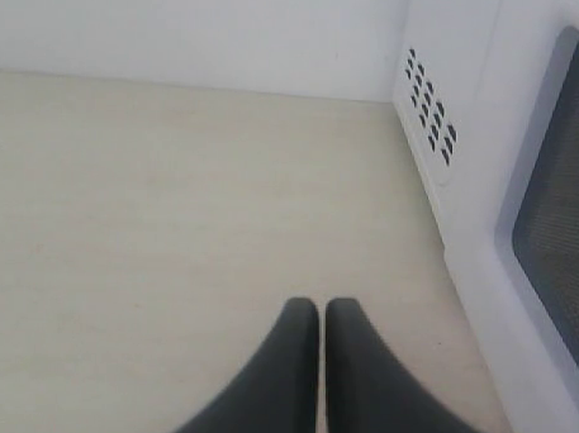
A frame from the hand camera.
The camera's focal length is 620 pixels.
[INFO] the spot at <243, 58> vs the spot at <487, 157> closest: The spot at <487, 157>.
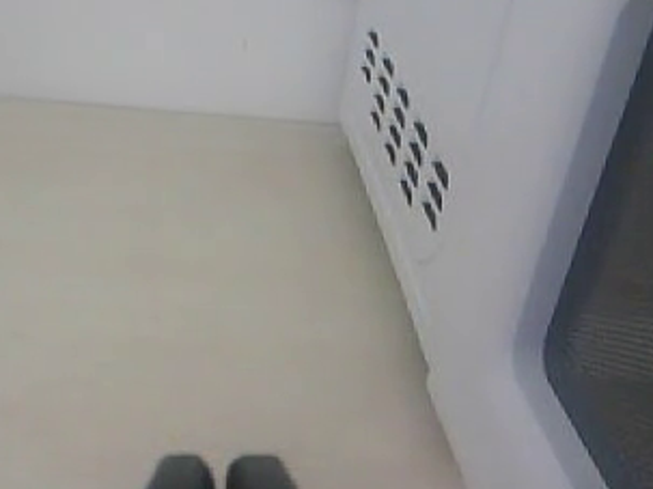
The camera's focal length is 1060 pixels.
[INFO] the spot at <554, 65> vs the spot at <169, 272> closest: The spot at <554, 65>.
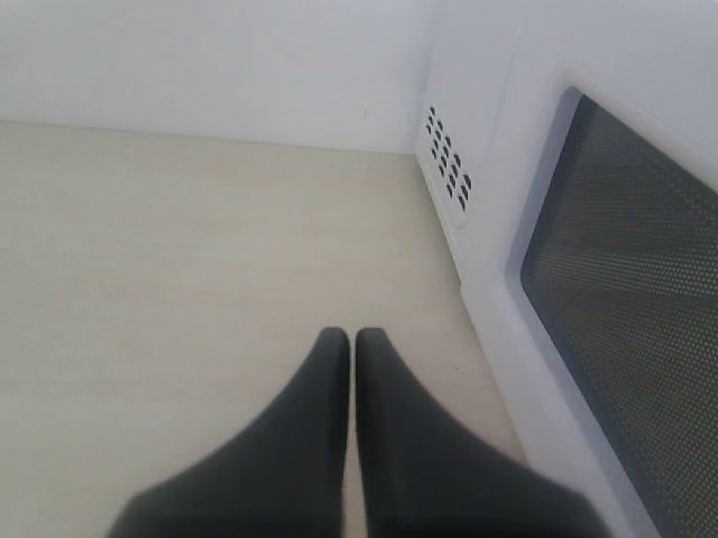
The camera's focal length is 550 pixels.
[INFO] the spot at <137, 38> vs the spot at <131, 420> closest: The spot at <131, 420>.
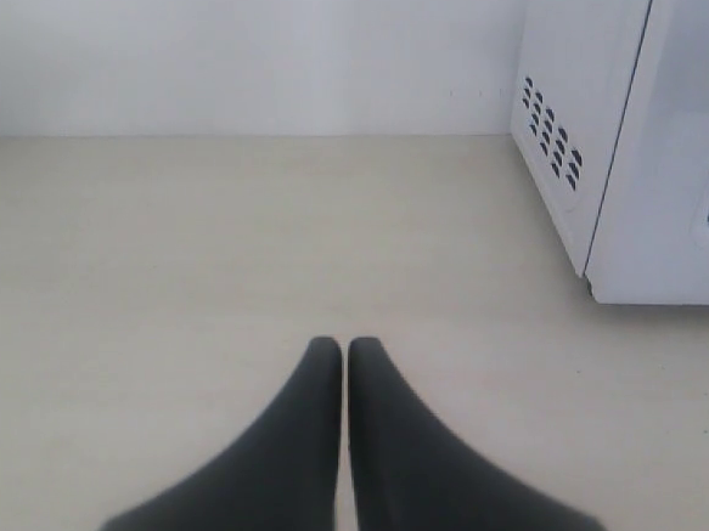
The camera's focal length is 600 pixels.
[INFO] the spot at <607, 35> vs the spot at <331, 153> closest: The spot at <607, 35>.
